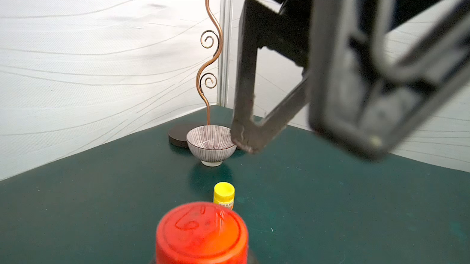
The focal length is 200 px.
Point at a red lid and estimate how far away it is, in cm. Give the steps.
Location: (202, 232)
Edge pixels: (156, 249), (247, 252)
Span in pixels = sqrt((247 - 156)^2 + (252 - 249)^2) = 91 px
Physical span ≈ 3.2 cm
Depth = focal length * physical span / span in pixels = 200 * 3.2 / 91 = 7.0 cm
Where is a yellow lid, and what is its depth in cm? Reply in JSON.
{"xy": [223, 191], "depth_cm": 31.2}
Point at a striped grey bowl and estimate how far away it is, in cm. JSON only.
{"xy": [204, 136], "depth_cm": 46.6}
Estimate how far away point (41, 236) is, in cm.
28.2
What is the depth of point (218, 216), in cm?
8.1
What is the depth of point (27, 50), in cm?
37.4
